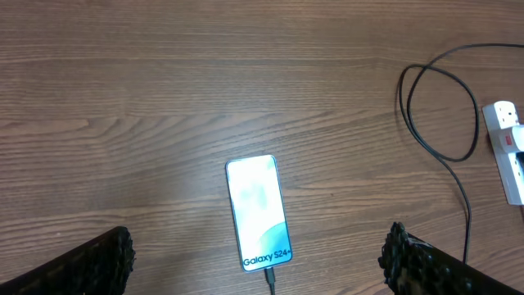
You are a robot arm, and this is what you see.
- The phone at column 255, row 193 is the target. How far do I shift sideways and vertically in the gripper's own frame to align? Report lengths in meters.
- 0.010 m left and 0.159 m down.
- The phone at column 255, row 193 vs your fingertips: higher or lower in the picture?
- Higher.
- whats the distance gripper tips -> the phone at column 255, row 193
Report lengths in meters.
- Around 0.296 m.
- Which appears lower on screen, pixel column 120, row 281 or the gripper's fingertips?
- Pixel column 120, row 281.
